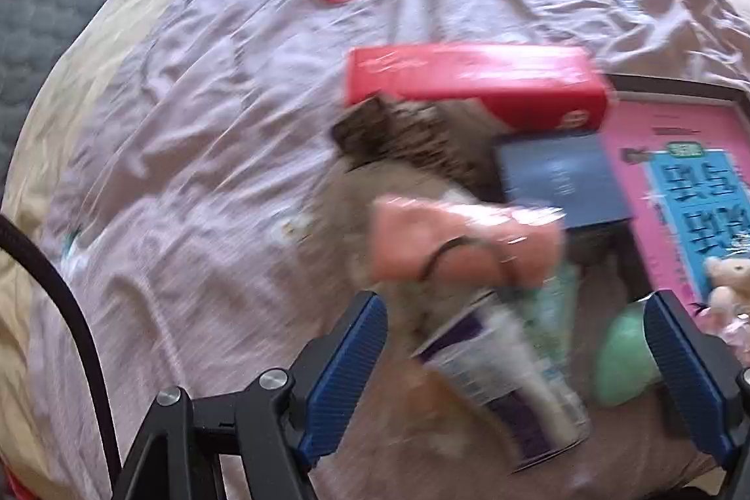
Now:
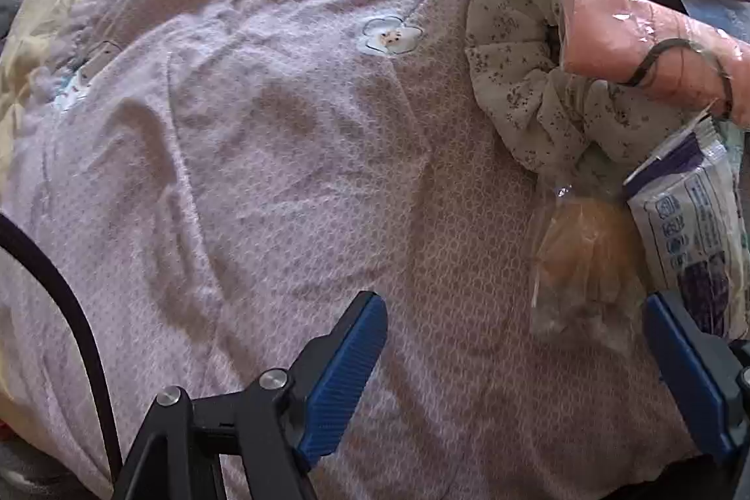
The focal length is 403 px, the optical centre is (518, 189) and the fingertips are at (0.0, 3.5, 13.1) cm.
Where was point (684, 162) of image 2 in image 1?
[466, 334]
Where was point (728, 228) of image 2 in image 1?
[521, 372]
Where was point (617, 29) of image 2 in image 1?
[406, 242]
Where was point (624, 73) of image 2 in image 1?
[414, 275]
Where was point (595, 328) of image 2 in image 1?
[432, 440]
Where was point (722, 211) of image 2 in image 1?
[509, 362]
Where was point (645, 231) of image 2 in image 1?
[445, 381]
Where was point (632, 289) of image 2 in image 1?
[452, 416]
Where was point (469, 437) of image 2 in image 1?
out of view
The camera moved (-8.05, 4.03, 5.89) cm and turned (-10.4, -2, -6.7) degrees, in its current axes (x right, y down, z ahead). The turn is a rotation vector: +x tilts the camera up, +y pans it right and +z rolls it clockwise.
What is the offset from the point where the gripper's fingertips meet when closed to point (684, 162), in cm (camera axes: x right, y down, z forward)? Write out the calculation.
Same point in image 1: (466, 334)
Lens distortion: small
Without the rotation = (466, 334) rotated by (10.4, 2, 6.7) degrees = (471, 250)
Disparity in x = 471 − 684 = -213 px
Pixels from centre = 471 − 518 = -47 px
Depth = (focal length × move right − pixels from centre × move ahead) / disparity = (403 × (-8.05) − (-47) × 5.89) / (-213) = (-3244.15 − (-276.83)) / (-213) = -2967.32 / (-213) = 13.9 cm
Right of the camera ≈ 6.1 cm
Down from the camera ≈ -1.0 cm
From the fingertips = (right, down, depth) − fingertips = (6.1, -1.0, 13.9) − (0.0, 3.5, 13.1) = (6.1, -4.5, 0.8) cm
If I closed now, would that point be between the fingertips? no
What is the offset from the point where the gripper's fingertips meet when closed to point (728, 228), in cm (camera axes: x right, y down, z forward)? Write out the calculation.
Same point in image 1: (521, 372)
Lens distortion: too large to triangulate
Estimated depth ≈ 13.7 cm
Right of the camera ≈ 7.9 cm
Down from the camera ≈ 1.5 cm
From the fingertips = (right, down, depth) − fingertips = (7.9, 1.5, 13.7) − (0.0, 3.5, 13.1) = (7.9, -2.0, 0.6) cm
If I closed now, would that point be between the fingertips? no
